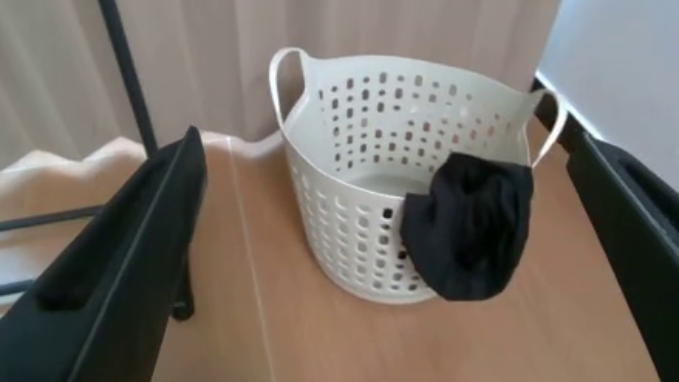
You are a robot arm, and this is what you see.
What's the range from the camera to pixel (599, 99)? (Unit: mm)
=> The camera is 1156 mm from pixel (599, 99).
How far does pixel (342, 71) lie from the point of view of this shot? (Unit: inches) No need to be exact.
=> 36 in or so.
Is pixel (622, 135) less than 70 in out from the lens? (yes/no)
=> Yes
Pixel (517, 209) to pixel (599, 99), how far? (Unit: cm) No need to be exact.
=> It comes to 70 cm.
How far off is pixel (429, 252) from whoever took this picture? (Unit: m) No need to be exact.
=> The camera is 0.67 m from pixel (429, 252).
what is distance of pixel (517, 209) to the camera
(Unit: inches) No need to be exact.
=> About 25 in.
